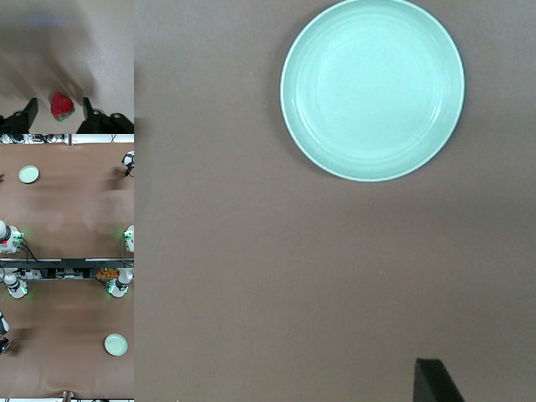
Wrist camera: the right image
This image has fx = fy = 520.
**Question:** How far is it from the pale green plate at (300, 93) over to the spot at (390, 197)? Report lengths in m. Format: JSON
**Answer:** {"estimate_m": 0.162}

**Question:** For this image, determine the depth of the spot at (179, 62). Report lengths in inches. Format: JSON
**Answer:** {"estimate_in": 22.4}

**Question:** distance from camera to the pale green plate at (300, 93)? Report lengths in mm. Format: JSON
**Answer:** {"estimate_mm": 577}

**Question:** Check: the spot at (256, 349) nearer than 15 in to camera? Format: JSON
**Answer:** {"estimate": false}

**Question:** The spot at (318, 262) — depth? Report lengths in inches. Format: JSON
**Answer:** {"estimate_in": 25.3}

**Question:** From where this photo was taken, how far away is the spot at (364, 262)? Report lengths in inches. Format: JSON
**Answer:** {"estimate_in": 25.4}

